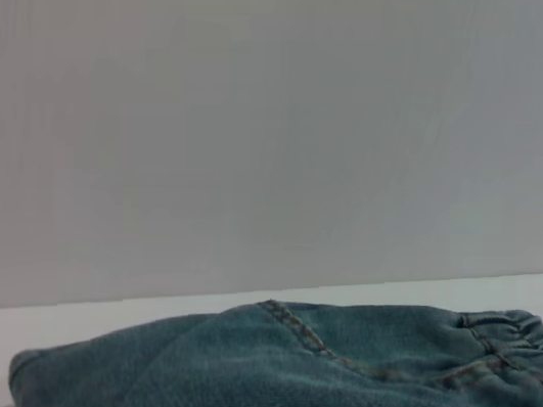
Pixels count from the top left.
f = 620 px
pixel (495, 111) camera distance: 42.9 centimeters
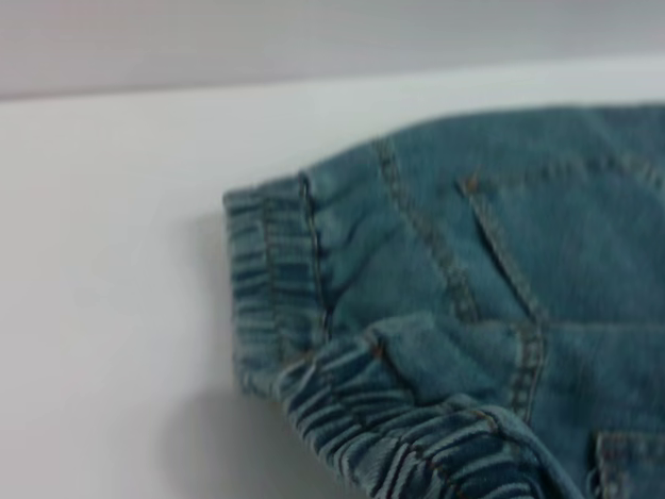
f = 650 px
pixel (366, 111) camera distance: 37.6 centimeters
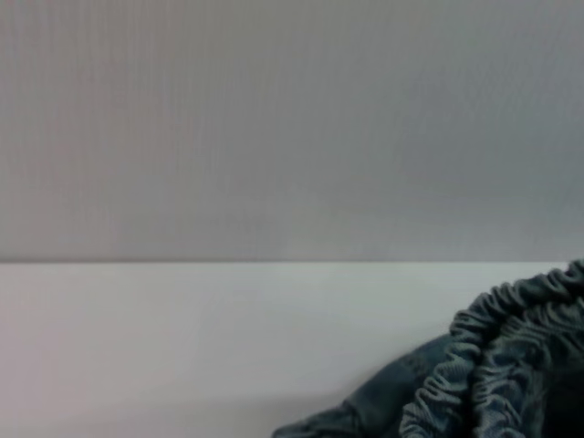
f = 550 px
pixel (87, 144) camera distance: 29.2 centimeters
